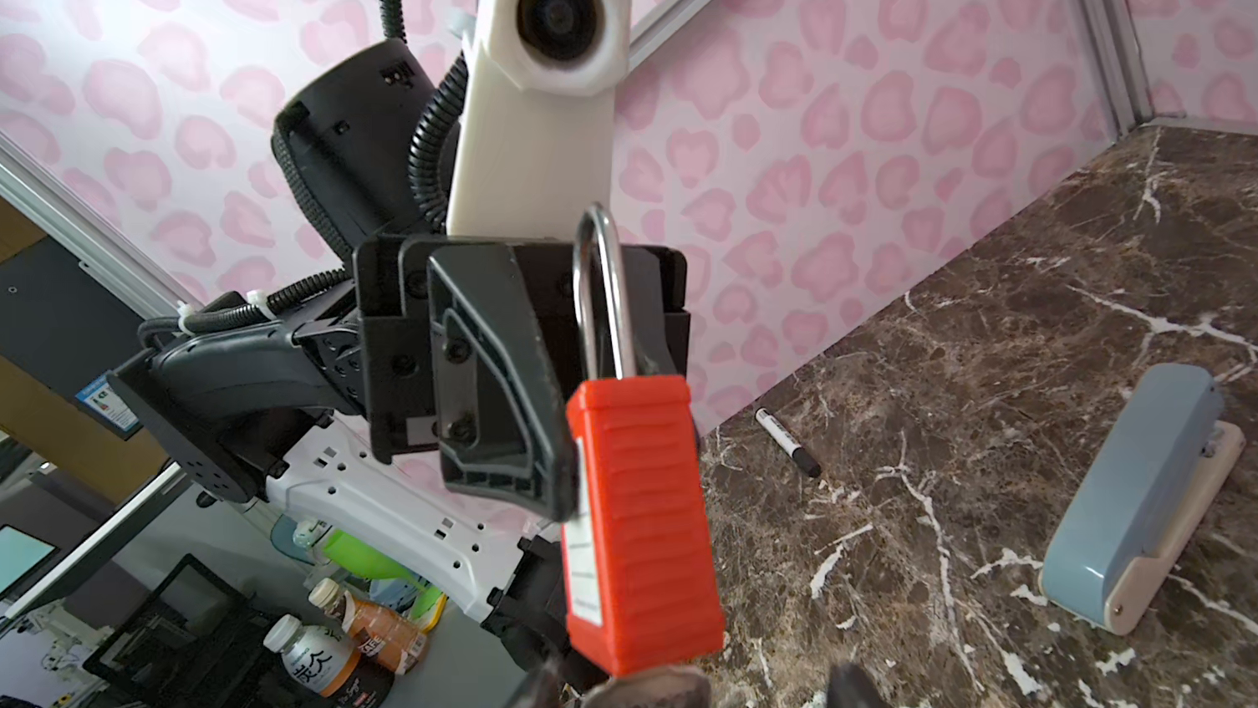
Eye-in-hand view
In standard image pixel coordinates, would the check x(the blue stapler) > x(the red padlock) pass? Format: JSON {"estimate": "yes"}
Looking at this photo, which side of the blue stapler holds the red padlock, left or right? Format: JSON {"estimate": "left"}
